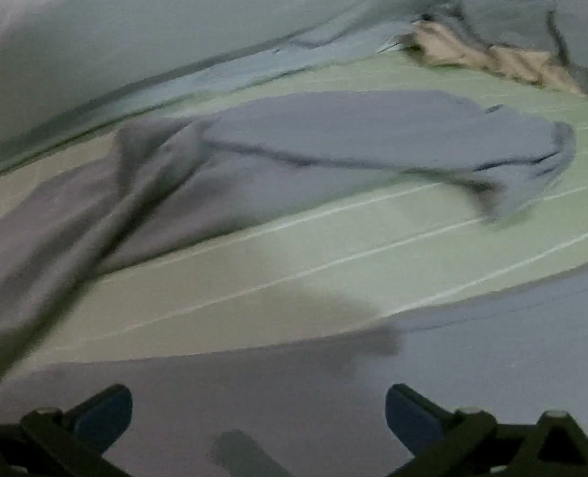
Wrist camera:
Q1. Could you estimate how far pixel (79,107) is from the camera? Report lengths in centimetres.
A1. Roughly 42.4 centimetres from the viewpoint.

Q2. From the camera's point of view, which is nearer: pixel (351,143) or pixel (58,107)?
A2. Pixel (351,143) is closest.

Q3. What's the camera depth reading for pixel (256,73)? Report lengths in centimetres.
A3. Roughly 47.7 centimetres from the viewpoint.

Q4. Depth to pixel (33,88), please. Report lengths in centimetres.
A4. Depth: 37.6 centimetres.

Q5. Need depth of pixel (453,92) from the camera. Report lengths in centimetres.
A5. The camera is 43.0 centimetres from pixel (453,92).

Q6. What's the z-distance of pixel (461,149) from the camera? Report lengths in centimetres.
A6. It's 34.2 centimetres away.

Q7. Based on this photo, what's the distance between pixel (351,143) and pixel (79,107)? Report lengths in centimetres.
A7. Around 33.0 centimetres.

